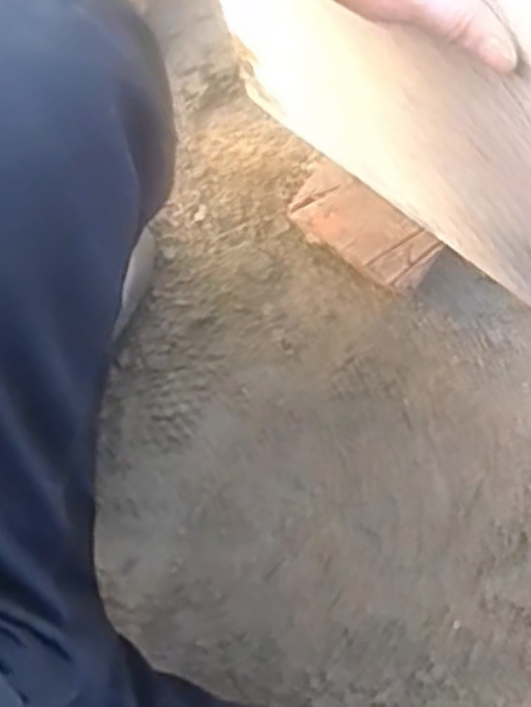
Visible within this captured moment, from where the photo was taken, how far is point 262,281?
0.688 metres

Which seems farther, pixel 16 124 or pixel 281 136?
pixel 281 136

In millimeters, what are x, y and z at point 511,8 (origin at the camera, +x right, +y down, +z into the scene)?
(103, -146, 327)

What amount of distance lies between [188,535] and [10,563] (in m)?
0.281

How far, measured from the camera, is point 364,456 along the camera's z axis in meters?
0.675

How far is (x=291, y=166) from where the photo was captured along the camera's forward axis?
0.684 meters

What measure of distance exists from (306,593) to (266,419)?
13.1cm

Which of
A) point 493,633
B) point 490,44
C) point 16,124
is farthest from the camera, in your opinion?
point 493,633

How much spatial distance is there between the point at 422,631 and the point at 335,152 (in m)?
0.363

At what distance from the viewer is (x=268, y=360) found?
68.7cm

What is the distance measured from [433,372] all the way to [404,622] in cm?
18.5

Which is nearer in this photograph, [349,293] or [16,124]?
[16,124]

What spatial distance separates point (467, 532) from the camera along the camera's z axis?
66.2 centimetres

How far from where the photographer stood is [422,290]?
2.198 ft

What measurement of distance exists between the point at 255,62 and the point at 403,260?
0.181 metres

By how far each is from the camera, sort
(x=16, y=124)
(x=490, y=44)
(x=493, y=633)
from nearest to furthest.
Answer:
(x=16, y=124), (x=490, y=44), (x=493, y=633)

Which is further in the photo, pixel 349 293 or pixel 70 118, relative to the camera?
pixel 349 293

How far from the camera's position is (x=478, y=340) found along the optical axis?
26.18 inches

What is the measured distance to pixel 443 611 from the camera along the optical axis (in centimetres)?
65.5

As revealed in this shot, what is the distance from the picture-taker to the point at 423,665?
2.158 ft

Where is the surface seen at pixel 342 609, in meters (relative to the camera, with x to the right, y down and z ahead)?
(0.061, 0.187, 0.666)

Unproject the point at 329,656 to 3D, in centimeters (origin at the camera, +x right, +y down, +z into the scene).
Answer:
(5.2, 21.8, 66.4)

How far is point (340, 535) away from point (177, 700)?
23.1 cm
